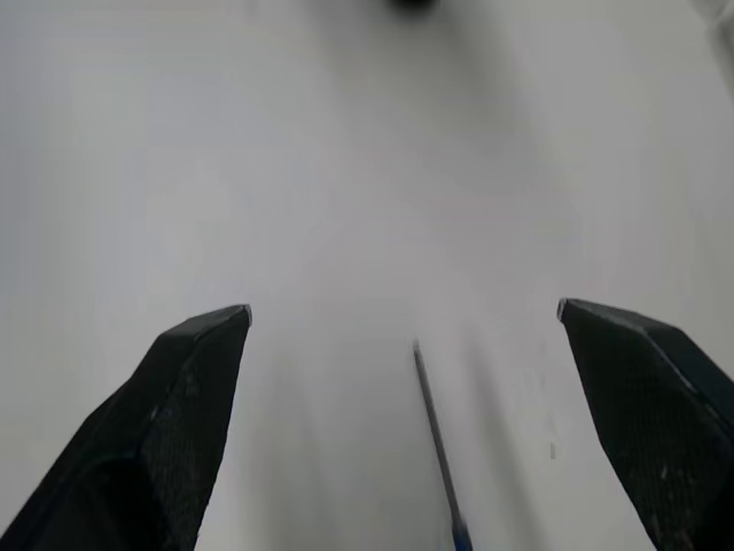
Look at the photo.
The depth at the spot at (326, 534) is 0.165 m.
distance from the spot at (479, 393) to the spot at (520, 436) is roughly 0.025 m
The straight-line distance between the spot at (326, 534) and the spot at (407, 340) is 0.080 m.
From the camera's viewpoint, the farther of the spot at (439, 338) and the spot at (226, 395) is the spot at (439, 338).
Measured from the camera, the spot at (407, 340) is 0.192 m away.
The spot at (479, 393) is more remote from the camera than the spot at (297, 452) by 0.028 m.
Seen from the camera, the spot at (520, 436) lies at a depth of 0.194 m.
Measured in 3D, the distance from the spot at (297, 452) to the spot at (226, 395) is 0.092 m.
